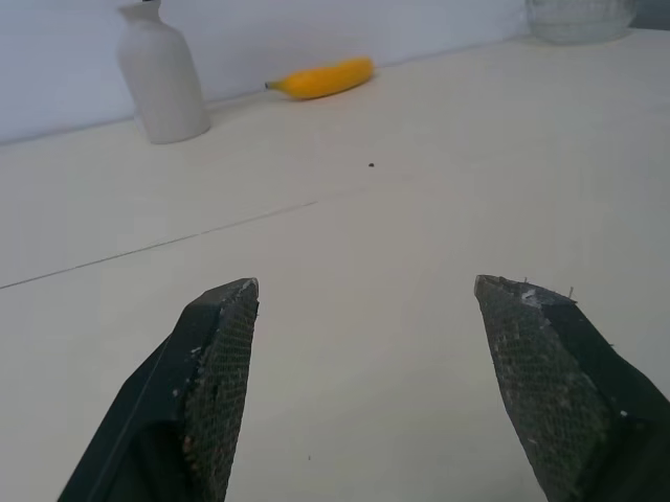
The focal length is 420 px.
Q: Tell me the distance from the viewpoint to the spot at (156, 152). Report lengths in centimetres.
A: Approx. 47.2 cm.
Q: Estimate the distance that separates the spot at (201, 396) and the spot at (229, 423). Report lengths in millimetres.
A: Approx. 15 mm.
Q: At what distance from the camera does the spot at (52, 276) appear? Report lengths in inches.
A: Approx. 10.9 in.
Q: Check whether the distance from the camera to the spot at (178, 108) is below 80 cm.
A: Yes.
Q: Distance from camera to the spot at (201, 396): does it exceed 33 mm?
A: Yes.
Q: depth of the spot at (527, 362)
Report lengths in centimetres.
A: Approx. 7.7 cm.
